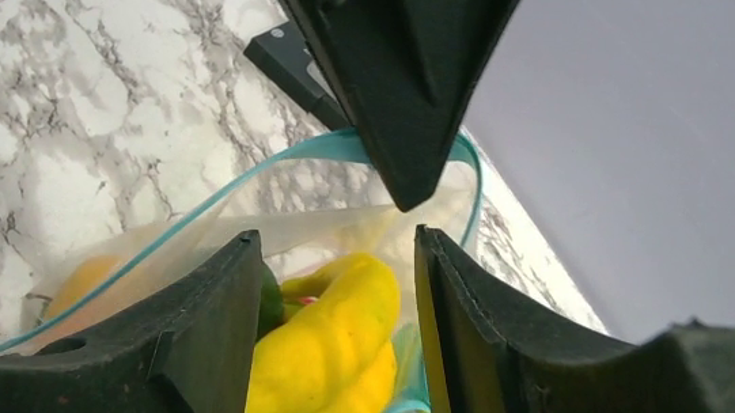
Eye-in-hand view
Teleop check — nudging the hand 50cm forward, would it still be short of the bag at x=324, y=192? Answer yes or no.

No.

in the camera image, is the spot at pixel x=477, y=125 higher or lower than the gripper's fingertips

Higher.

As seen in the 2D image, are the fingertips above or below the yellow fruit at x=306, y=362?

Above.

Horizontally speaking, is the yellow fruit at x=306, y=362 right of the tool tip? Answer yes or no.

No.

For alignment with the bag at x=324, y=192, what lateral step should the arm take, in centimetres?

Left: 3.2cm.

